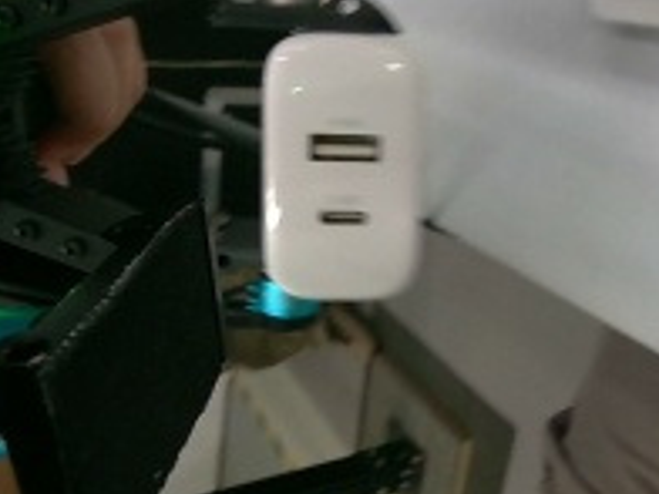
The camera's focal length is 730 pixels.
Input: Do you think the point at column 653, row 475 or the point at column 479, row 294 is closer to the camera?
Output: The point at column 653, row 475 is the nearer one.
Input: For this image, is the camera closer to the point at column 482, row 220 or not, when compared with the point at column 105, row 337?
Output: Nope.
Input: The point at column 455, row 159 — depth, in inches?
Output: The depth is 16.6 in.
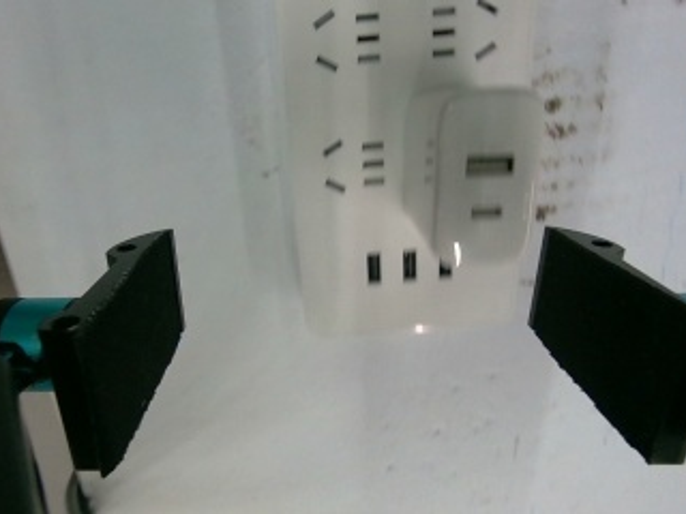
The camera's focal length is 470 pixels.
Input: Do you think the point at column 260, row 121 or the point at column 414, row 397 is closer to the camera?
Output: The point at column 260, row 121 is the nearer one.
Input: The point at column 616, row 193 — depth, in inches?
Output: The depth is 8.4 in.
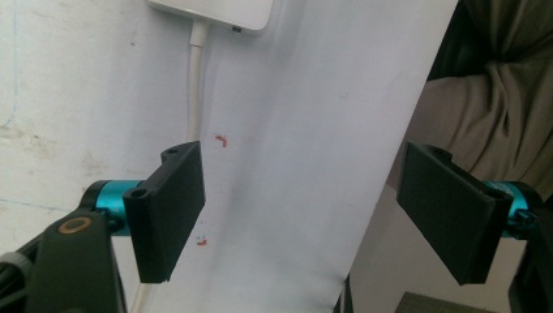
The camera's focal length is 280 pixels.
Input: Do you think the point at column 314, row 158 or the point at column 483, row 201 is closer to the camera?
Output: The point at column 483, row 201 is the nearer one.
Input: The point at column 134, row 193 — depth, in inches?
Output: The depth is 3.0 in.
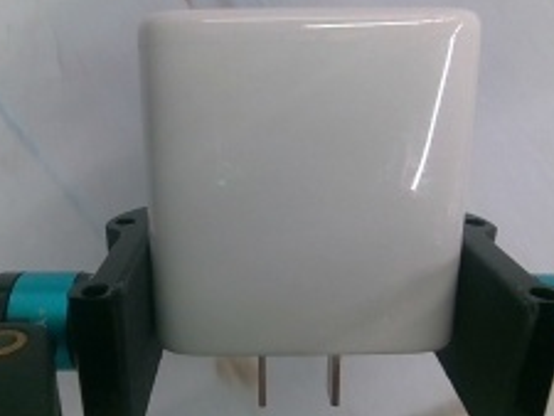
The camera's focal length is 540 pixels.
Input: Do you think the point at column 240, row 365 or the white plug adapter at column 309, row 178 is closer to the camera?
Output: The white plug adapter at column 309, row 178 is the nearer one.
Input: The point at column 400, row 232 — depth, in inches?
Output: The depth is 3.5 in.
